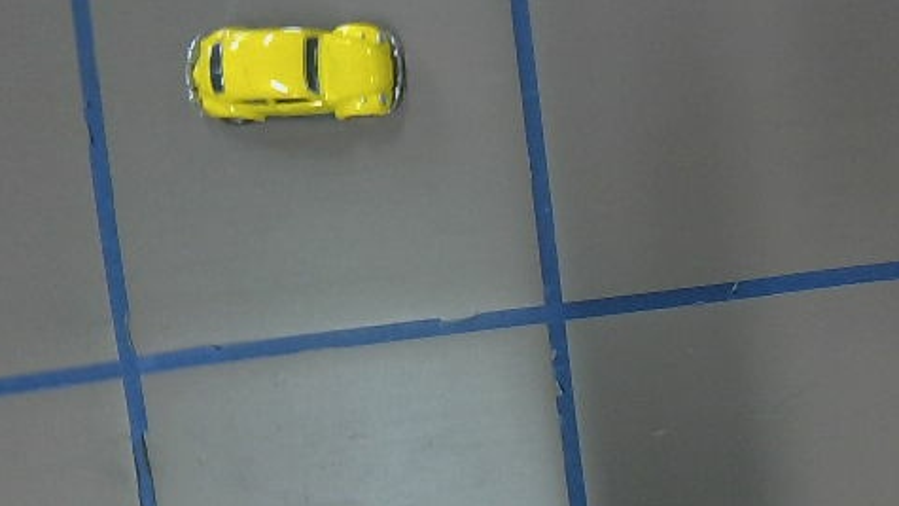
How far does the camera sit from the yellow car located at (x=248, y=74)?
43 centimeters
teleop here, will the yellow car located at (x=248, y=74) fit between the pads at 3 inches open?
yes
